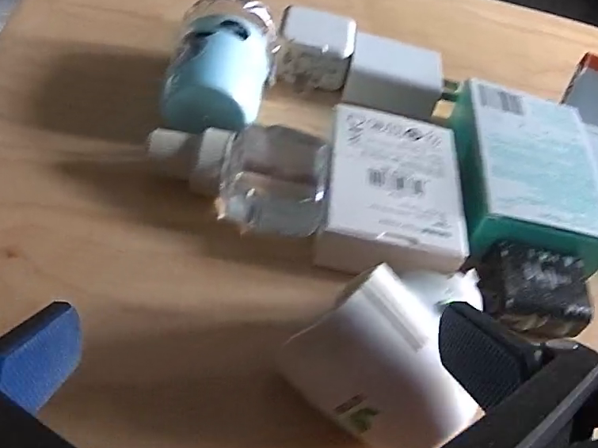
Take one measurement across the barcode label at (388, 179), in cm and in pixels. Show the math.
Real span ~ 2.2 cm
Edge pixels: (367, 175), (425, 187)
Apparent span = sqrt((425 - 367)**2 + (187 - 175)**2) = 59 px
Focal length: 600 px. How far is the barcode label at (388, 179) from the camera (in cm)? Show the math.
Depth = focal length * real span / apparent span = 600 * 2.2 / 59 = 22.4 cm
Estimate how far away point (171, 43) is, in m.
0.295
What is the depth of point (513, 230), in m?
0.206
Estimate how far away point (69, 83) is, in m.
0.262
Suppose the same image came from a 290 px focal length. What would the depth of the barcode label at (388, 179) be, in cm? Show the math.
Depth = focal length * real span / apparent span = 290 * 2.2 / 59 = 10.8 cm
